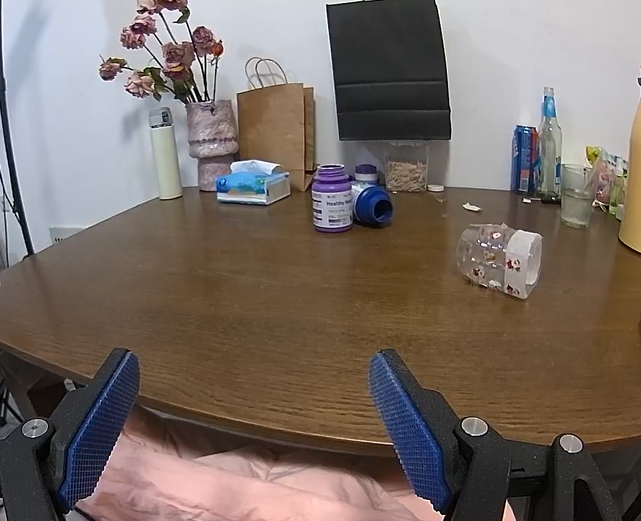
How far do you reckon the blue bottle at (371, 204) is from the cup at (500, 261)? Answer in a sentence. -> The distance is about 0.251 m.
Please identify which of the purple jar at (332, 199) and the surface at (39, 289) is nearest the camera. Answer in a sentence. -> That's the surface at (39, 289).
Which object lies further away from the lens, the surface at (129, 475) or the blue bottle at (371, 204)? Answer in a sentence. -> That's the blue bottle at (371, 204).
Estimate the real-world distance between the surface at (13, 131) and the purple jar at (332, 199). Tell me briefly. -> Roughly 1.516 m in a straight line.
How far into the scene is the cup at (500, 261), counting from the camera? Tell me briefly. -> Close to 0.359 m.
How far away does the surface at (79, 172) sit from the point where this was shot? Answer in a sentence. -> The surface at (79, 172) sits about 1.129 m away.
Depth to the surface at (13, 131), please. Answer in a sentence. -> I'd estimate 1.126 m.
